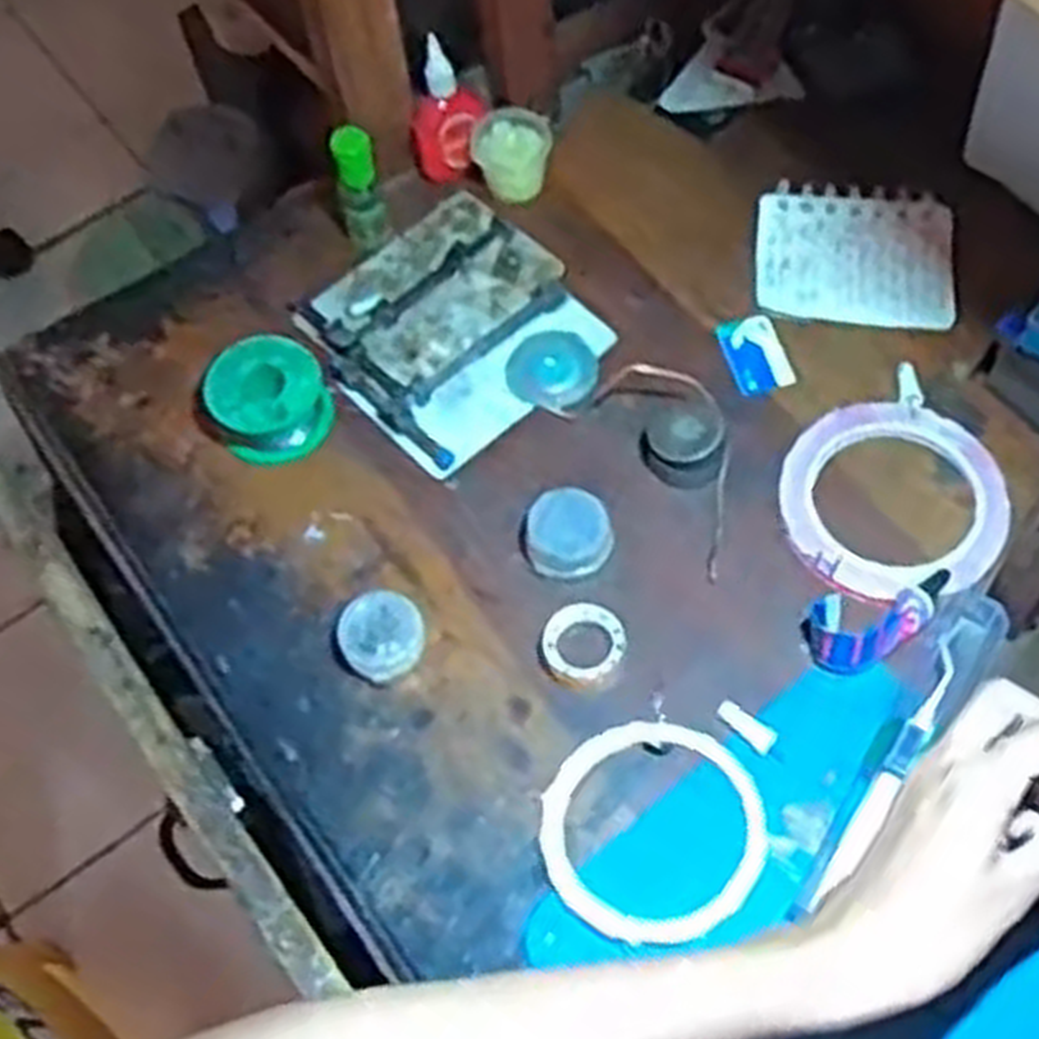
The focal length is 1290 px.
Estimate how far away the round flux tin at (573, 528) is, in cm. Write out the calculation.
Endpoints: (520, 538), (615, 538)
True span ≈ 4.3 cm
Apparent span = 615 - 520 = 95 px
Depth = focal length × true span / apparent span = 1290 × 4.3 / 95 = 58.4 cm
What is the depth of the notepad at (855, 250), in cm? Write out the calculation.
Endpoints: (753, 248), (953, 267)
True span ≈ 10.5 cm
Apparent span = √((953 - 753)² + (267 - 248)²) = 201 px
Depth = focal length × true span / apparent span = 1290 × 10.5 / 201 = 67.4 cm
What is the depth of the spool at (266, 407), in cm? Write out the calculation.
Endpoints: (197, 403), (335, 403)
True span ≈ 6.5 cm
Apparent span = 335 - 197 = 138 px
Depth = focal length × true span / apparent span = 1290 × 6.5 / 138 = 60.8 cm
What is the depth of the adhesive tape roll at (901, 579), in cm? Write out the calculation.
Endpoints: (778, 501), (1011, 501)
True span ≈ 10.8 cm
Apparent span = 1011 - 778 = 233 px
Depth = focal length × true span / apparent span = 1290 × 10.8 / 233 = 59.8 cm
